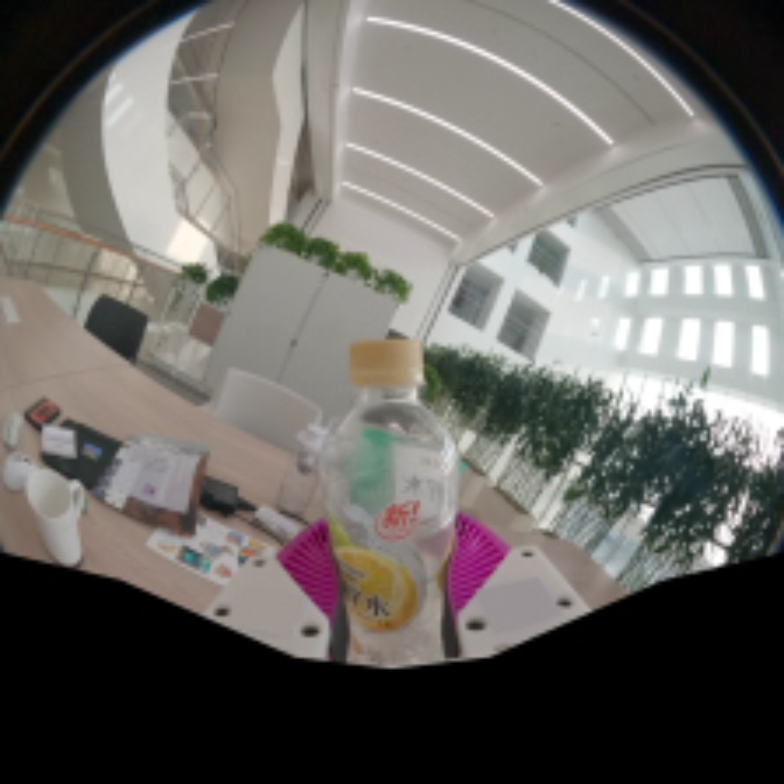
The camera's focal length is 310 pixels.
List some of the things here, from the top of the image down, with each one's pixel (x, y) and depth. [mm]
green plant: [292, 239], 2741 mm
green plant: [320, 250], 2862 mm
green plant: [355, 264], 2951 mm
green plant: [194, 271], 2571 mm
green plant: [386, 281], 3067 mm
green plant: [222, 288], 2763 mm
white cabinet: [292, 323], 2802 mm
green plant: [474, 376], 4720 mm
white chair: [267, 411], 1003 mm
green plant: [561, 414], 2723 mm
colorful printed paper: [215, 551], 379 mm

